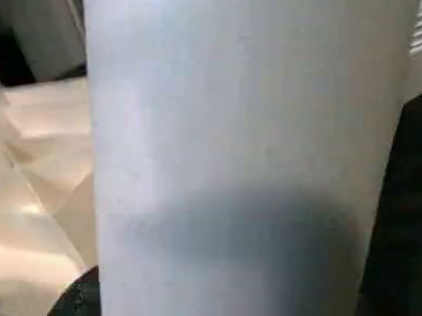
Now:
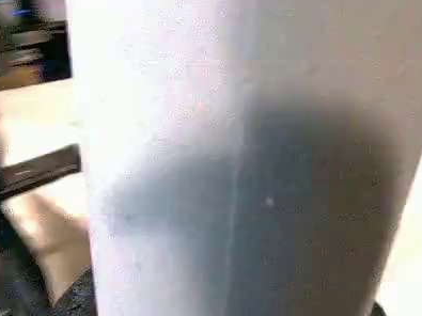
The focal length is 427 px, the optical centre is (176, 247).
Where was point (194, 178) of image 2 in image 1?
moved
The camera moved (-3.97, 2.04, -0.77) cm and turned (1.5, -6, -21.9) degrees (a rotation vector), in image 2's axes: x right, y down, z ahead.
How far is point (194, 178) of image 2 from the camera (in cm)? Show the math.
Same point in image 1: it moved, so can't triangulate
Depth by eye ~ 4.7 cm
